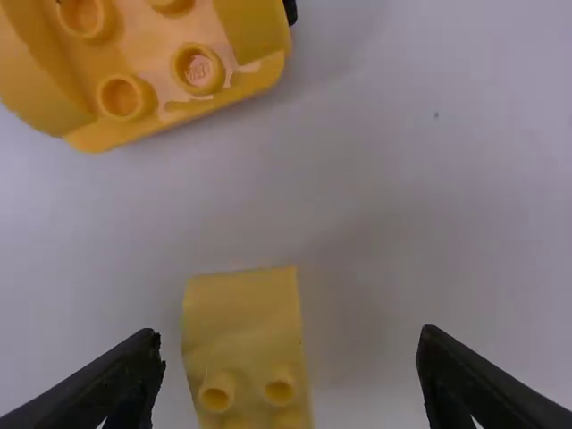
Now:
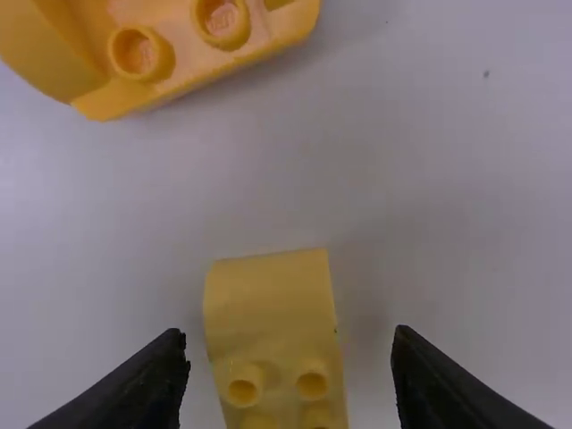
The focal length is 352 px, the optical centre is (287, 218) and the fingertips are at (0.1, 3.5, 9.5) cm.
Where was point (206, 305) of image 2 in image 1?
[182, 316]
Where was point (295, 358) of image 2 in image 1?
[263, 368]
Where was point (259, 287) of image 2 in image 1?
[232, 301]
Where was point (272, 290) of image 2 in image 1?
[243, 304]
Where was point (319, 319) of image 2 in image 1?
[286, 332]
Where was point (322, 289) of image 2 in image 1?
[289, 304]
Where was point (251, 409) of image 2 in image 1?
[225, 413]
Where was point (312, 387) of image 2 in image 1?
[279, 394]
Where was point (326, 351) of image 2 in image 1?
[292, 362]
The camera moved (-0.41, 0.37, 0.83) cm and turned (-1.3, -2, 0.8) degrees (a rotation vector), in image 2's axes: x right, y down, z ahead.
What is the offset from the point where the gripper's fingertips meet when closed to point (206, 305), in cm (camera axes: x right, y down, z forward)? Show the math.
Same point in image 1: (182, 316)
Lens distortion: small
Without the rotation = (182, 316) rotated by (1.3, 2, -0.8) degrees = (197, 308)
Parallax in x = 197 − 206 = -9 px, too small to triangulate
Estimated depth ≈ 8.0 cm
Right of the camera = (x − centre x) × depth ÷ focal length = (206 − 287) × 8.0 ÷ 352 = -1.8 cm
Down from the camera = (y − centre y) × depth ÷ focal length = (305 − 218) × 8.0 ÷ 352 = 2.0 cm
Offset = (right, down, depth) − fingertips = (-1.8, 2.0, 8.0) − (0.1, 3.5, 9.5) = (-1.9, -1.5, -1.5) cm
Between the fingers? no
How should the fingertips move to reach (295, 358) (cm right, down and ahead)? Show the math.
Same point in image 1: (263, 368)
Lens distortion: small
Without the rotation = (263, 368) rotated by (1.3, 2, -0.8) degrees = (278, 359)
Parallax in x = 278 − 295 = -17 px
Pixels from centre = 278 − 287 = -9 px
Depth = (focal length × move right − pixels from centre × move ahead) ÷ parallax = (352 × (-0.41) − (-9) × 0.83) ÷ (-17) = (-144.32 − (-7.47)) ÷ (-17) = -136.85 ÷ (-17) = 8.0 cm
Right of the camera = (x − centre x) × depth ÷ focal length = (295 − 287) × 8.0 ÷ 352 = 0.2 cm
Down from the camera = (y − centre y) × depth ÷ focal length = (358 − 218) × 8.0 ÷ 352 = 3.2 cm
Offset = (right, down, depth) − fingertips = (0.2, 3.2, 8.0) − (0.1, 3.5, 9.5) = (0.1, -0.3, -1.5) cm
Between the fingers? yes
